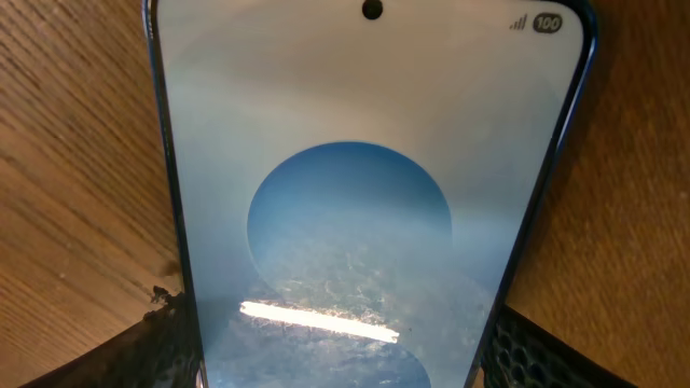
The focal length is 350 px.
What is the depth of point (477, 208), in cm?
7.2
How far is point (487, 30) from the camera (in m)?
0.06
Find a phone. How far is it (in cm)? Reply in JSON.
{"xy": [364, 116], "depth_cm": 6.5}
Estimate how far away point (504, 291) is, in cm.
8.2
